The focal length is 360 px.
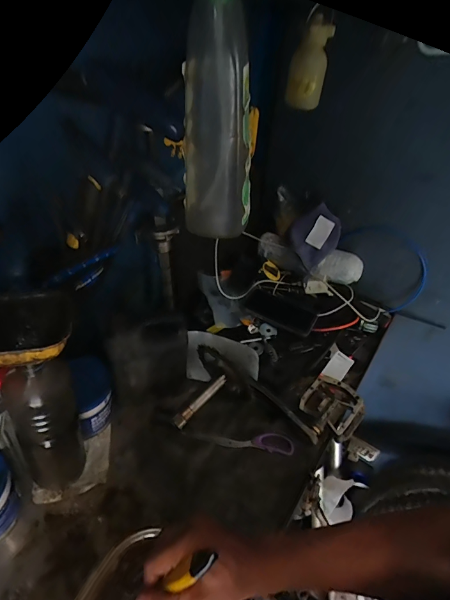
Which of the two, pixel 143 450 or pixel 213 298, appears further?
pixel 213 298

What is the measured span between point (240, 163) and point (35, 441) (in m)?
0.42

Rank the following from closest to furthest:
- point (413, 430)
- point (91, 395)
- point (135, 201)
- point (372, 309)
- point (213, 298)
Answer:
point (135, 201)
point (91, 395)
point (213, 298)
point (372, 309)
point (413, 430)

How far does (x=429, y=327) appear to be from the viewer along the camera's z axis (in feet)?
2.90

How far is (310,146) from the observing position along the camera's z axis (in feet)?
2.53

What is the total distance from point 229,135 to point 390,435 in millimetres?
1103

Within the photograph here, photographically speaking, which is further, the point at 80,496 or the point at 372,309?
the point at 372,309

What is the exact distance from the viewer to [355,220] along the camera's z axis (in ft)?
2.82

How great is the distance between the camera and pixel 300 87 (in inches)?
16.48

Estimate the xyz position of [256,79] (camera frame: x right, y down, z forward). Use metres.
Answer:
(0.068, -0.476, 0.775)

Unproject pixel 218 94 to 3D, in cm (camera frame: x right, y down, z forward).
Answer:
(-0.5, -16.0, 27.8)

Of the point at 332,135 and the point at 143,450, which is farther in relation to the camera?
the point at 332,135

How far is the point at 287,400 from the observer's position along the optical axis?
26.42 inches

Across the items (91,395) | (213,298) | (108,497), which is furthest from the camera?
(213,298)

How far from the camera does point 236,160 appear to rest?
293 mm

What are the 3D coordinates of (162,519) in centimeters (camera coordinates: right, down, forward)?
(-9.4, 32.9, 53.7)

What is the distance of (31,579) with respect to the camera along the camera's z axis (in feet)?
1.49

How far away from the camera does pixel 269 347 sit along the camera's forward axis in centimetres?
71.0

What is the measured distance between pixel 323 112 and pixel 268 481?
2.097ft

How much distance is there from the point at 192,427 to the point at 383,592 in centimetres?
35.1

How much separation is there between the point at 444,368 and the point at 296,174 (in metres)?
0.61

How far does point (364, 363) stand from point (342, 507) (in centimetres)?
55.8

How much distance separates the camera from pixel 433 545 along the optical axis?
1.149ft
